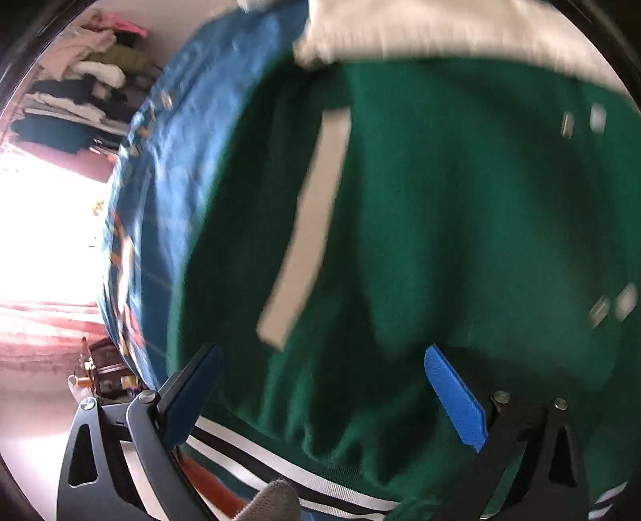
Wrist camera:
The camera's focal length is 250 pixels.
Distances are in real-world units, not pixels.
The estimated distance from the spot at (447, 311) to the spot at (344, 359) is 0.055 metres.
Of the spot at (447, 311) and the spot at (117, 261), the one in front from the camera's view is the spot at (447, 311).
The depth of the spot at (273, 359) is 0.134 metres.
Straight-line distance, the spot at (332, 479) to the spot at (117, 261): 0.432 metres.
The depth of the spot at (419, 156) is 0.119 metres.
